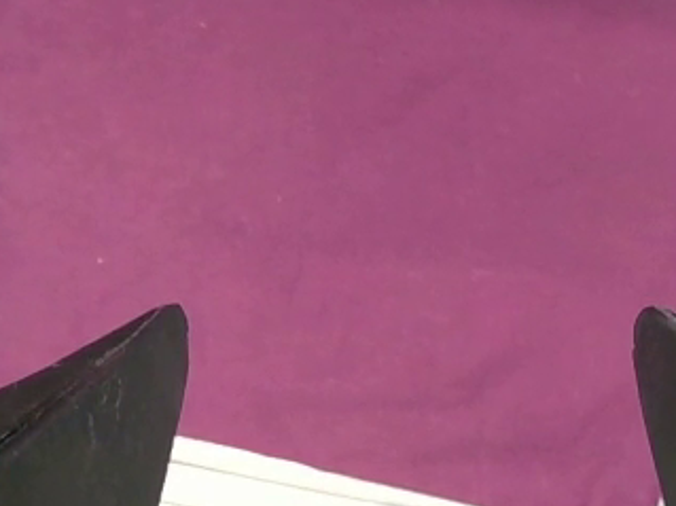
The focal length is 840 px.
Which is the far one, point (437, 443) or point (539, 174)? Point (437, 443).
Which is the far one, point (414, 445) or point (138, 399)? Point (414, 445).
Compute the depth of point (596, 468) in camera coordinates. ~12.3 in.
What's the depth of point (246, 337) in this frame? ~12.7 in.
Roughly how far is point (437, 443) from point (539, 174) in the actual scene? ~5.0 in.
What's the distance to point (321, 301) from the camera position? ~11.9 in.
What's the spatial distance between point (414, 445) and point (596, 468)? ~2.8 in.
